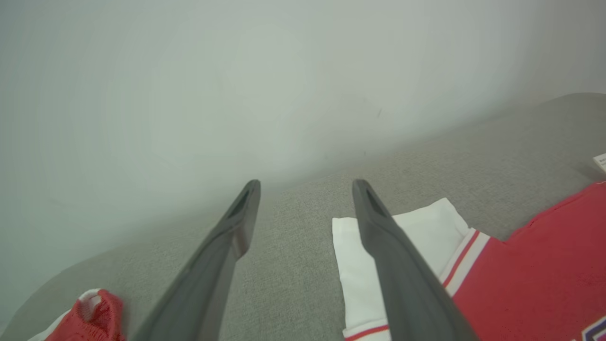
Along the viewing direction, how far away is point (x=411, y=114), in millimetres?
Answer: approximately 482 mm
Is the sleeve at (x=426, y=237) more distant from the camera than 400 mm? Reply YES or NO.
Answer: NO
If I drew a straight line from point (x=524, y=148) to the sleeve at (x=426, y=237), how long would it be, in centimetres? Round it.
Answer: approximately 27 cm
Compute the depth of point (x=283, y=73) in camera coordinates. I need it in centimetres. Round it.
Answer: approximately 35 cm
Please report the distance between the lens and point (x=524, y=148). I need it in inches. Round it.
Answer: approximately 14 in
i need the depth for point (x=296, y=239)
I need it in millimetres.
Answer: approximately 269 mm
